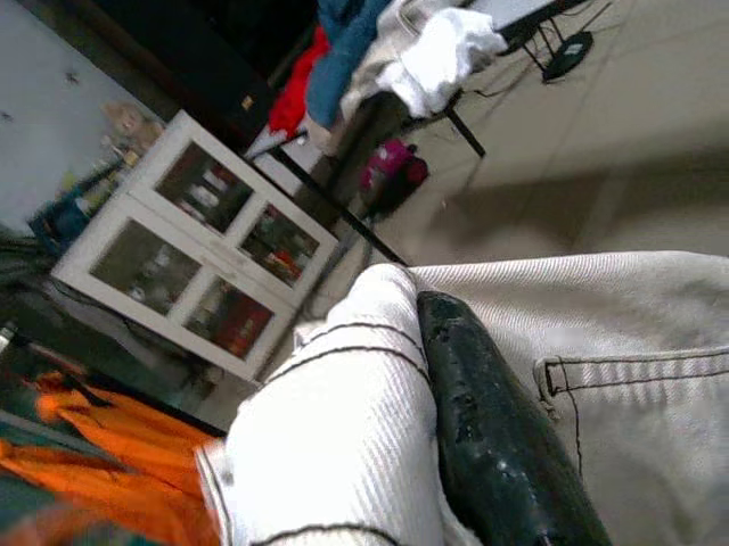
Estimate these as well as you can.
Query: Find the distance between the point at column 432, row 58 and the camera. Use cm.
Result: 61.7
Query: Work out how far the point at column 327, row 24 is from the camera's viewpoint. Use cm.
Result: 88.3
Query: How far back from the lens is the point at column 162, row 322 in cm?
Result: 156.2
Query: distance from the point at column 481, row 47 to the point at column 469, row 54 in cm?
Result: 1.6
